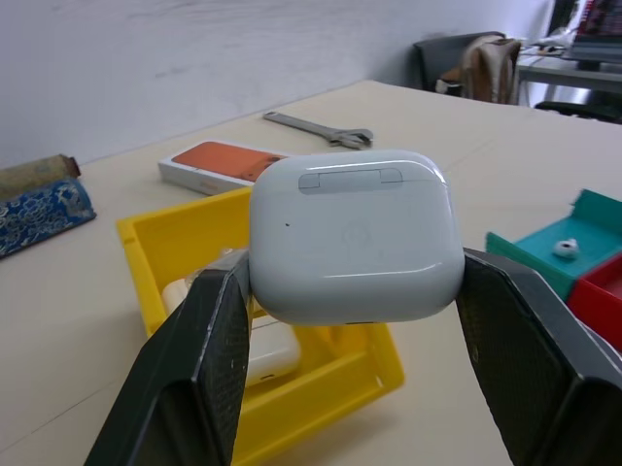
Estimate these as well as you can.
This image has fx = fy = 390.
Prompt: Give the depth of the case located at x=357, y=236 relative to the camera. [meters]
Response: 0.092 m

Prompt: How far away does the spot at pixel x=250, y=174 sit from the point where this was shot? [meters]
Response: 0.487 m

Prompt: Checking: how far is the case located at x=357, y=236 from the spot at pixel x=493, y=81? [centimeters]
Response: 116.0 cm

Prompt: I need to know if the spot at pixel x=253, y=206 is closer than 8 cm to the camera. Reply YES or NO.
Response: NO

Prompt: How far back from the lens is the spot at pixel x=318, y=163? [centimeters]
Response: 10.2 cm

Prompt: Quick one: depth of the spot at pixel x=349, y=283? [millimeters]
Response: 89 mm

